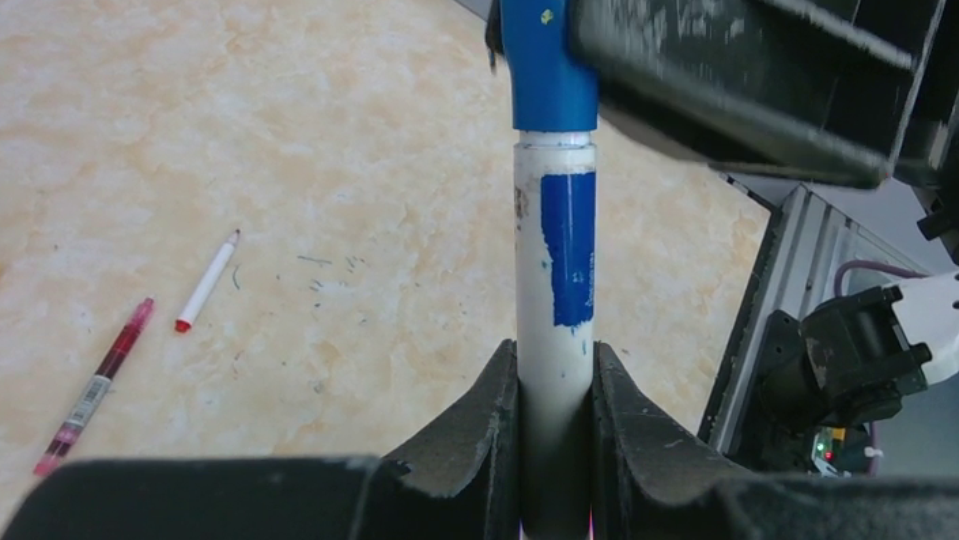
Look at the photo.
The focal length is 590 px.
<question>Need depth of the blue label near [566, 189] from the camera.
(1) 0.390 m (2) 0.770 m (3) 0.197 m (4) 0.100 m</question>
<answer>(4) 0.100 m</answer>
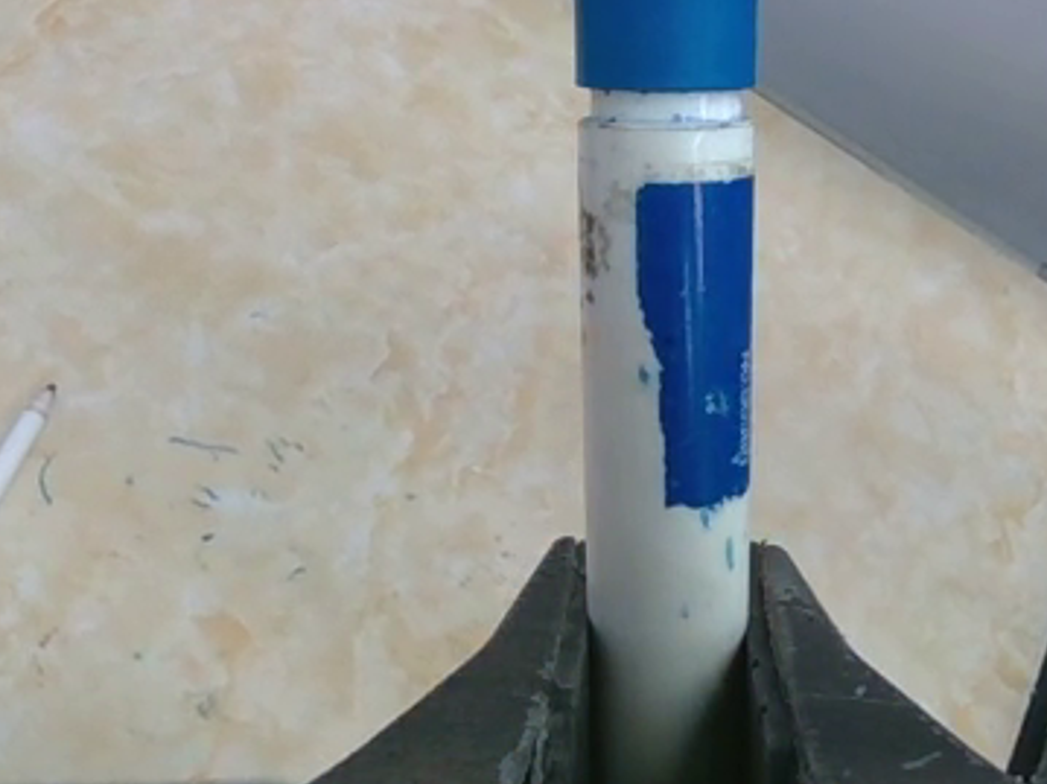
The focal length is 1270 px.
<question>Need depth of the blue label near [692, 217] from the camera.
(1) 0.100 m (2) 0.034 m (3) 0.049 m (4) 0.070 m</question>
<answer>(1) 0.100 m</answer>
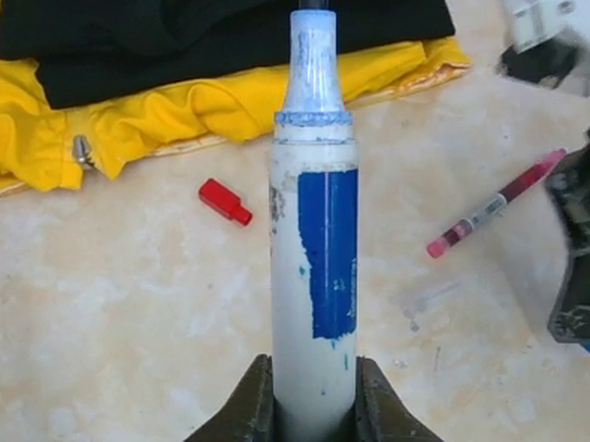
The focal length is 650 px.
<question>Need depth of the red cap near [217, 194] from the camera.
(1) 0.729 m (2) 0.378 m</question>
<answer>(2) 0.378 m</answer>
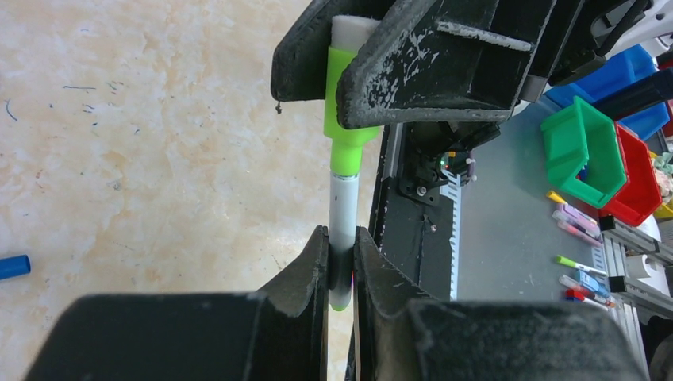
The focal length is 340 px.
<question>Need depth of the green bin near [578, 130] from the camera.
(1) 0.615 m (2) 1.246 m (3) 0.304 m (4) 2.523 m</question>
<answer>(1) 0.615 m</answer>
